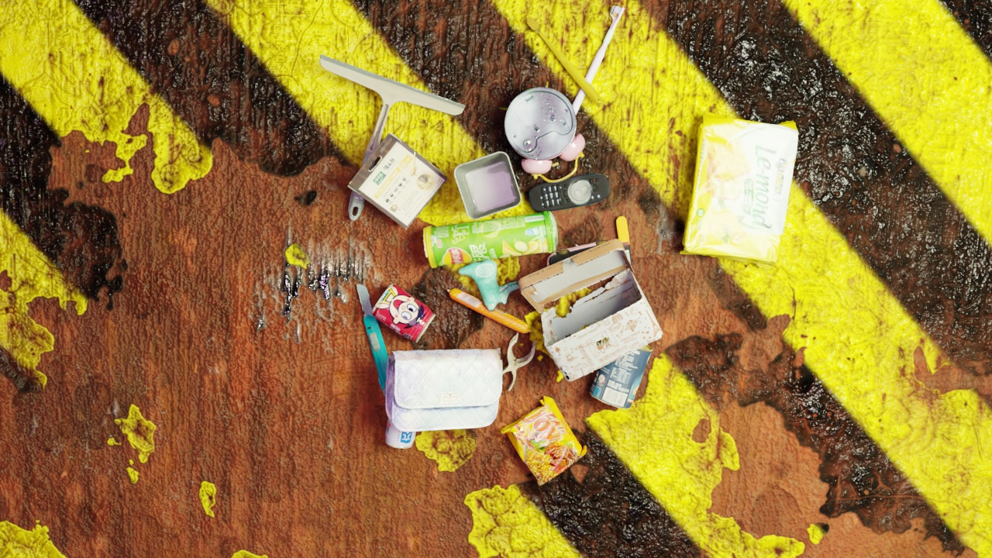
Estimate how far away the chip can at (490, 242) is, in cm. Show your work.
Opposite edges: (424, 248), (557, 230)
True size across the view ≈ 22.6 cm
Size in the image = √((557 - 424)² + (248 - 230)²) = 134 px
Focal length ≈ 710 px
Distance from the camera = focal length · true size / size in the image = 710 · 22.6 / 134 = 119.7 cm
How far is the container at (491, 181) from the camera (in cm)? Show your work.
Opposite edges: (460, 195), (515, 176)
True size across the view ≈ 9.5 cm
Size in the image = √((515 - 460)² + (195 - 176)²) = 58 px
Distance from the camera = focal length · true size / size in the image = 710 · 9.5 / 58 = 116.3 cm
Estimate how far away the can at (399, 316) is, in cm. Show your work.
Opposite edges: (379, 297), (426, 329)
True size across the view ≈ 9.7 cm
Size in the image = √((426 - 379)² + (329 - 297)²) = 57 px
Distance from the camera = focal length · true size / size in the image = 710 · 9.7 / 57 = 120.8 cm
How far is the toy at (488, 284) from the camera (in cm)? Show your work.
Opposite edges: (472, 262), (505, 303)
True size across the view ≈ 9.1 cm
Size in the image = √((505 - 472)² + (303 - 262)²) = 53 px
Distance from the camera = focal length · true size / size in the image = 710 · 9.1 / 53 = 121.9 cm
